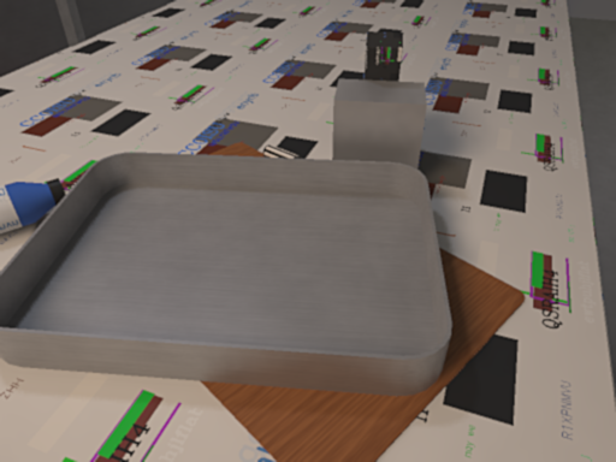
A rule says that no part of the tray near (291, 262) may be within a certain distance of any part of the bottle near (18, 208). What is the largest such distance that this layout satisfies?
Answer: about 1.7 cm
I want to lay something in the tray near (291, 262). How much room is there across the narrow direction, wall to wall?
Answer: about 26.6 cm
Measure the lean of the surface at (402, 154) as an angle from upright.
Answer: about 0°
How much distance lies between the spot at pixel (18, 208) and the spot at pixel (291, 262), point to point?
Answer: about 29.1 cm
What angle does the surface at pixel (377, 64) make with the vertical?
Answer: about 16°
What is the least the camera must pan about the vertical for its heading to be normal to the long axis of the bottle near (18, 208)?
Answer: about 34°
